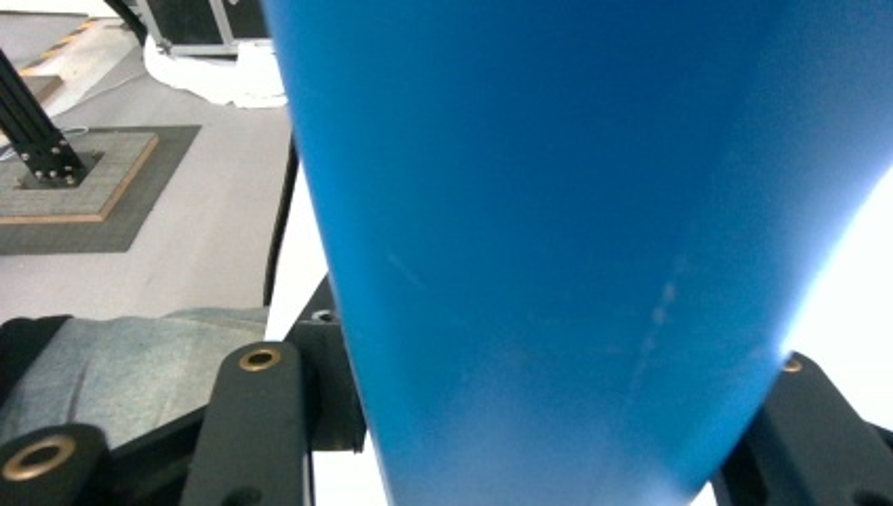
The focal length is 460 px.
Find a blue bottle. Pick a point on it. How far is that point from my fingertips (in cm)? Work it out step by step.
Where the fingertips would meet: pixel (482, 279), depth: about 11.2 cm
Blue bottle: pixel (548, 211), depth: about 4.1 cm
Ahead = object depth - fingertip depth = 4.1 - 11.2 = -7.1 cm
Right of the fingertips: about 0.0 cm
Down from the fingertips: about -1.0 cm
Total distance = sqrt(ahead^2 + right^2 + down^2) = sqrt((-7.1)^2 + 0.0^2 + (-1.0)^2) = 7.2 cm
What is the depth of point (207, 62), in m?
1.836
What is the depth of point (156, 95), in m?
1.770
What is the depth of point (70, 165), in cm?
136.1
